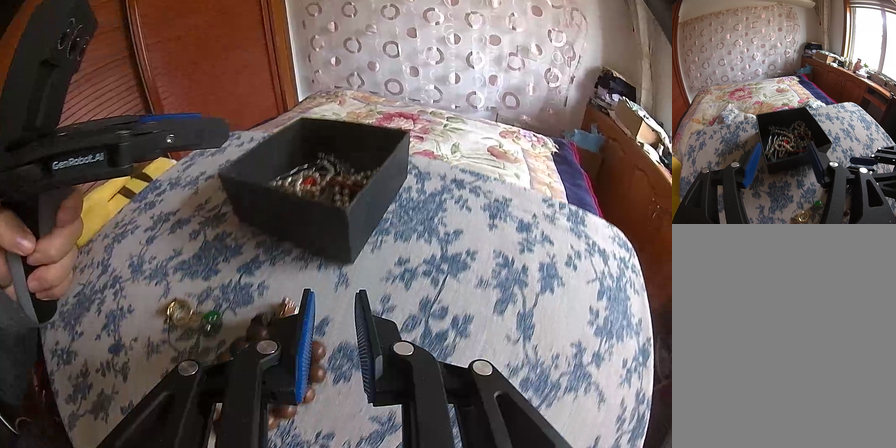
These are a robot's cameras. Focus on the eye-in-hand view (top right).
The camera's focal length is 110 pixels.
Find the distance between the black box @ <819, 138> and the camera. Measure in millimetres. 219 millimetres
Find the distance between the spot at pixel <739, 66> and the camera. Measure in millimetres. 1699 millimetres
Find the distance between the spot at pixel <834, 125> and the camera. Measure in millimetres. 300 millimetres
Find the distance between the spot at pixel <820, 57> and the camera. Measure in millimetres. 1611 millimetres
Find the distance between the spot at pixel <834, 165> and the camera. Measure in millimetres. 64 millimetres
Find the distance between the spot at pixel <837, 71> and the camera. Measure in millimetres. 1345 millimetres
